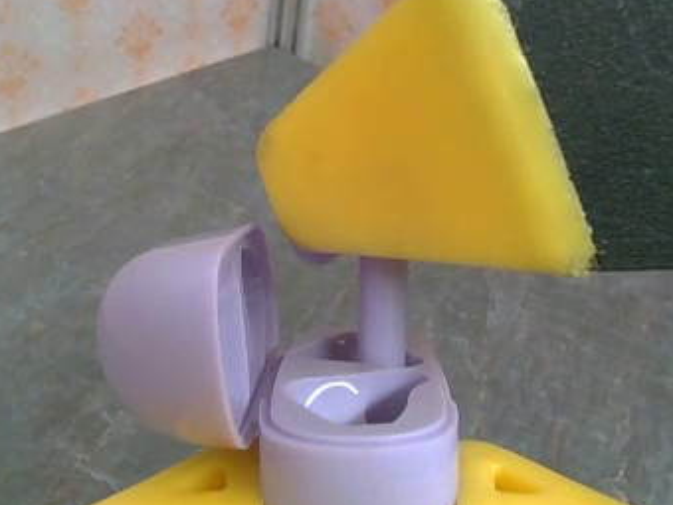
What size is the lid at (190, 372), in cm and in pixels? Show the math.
Physical size ≈ 1.9 cm
Endpoints: (178, 244), (198, 443)
Apparent size = sqrt((198 - 178)^2 + (443 - 244)^2) = 200 px
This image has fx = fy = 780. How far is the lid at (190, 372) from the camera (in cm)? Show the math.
Depth = focal length * physical size / apparent size = 780 * 1.9 / 200 = 7.4 cm
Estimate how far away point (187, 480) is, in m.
0.077
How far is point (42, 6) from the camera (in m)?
0.668
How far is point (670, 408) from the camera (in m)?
0.488
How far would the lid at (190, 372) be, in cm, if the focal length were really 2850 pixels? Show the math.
Depth = focal length * physical size / apparent size = 2850 * 1.9 / 200 = 27.1 cm
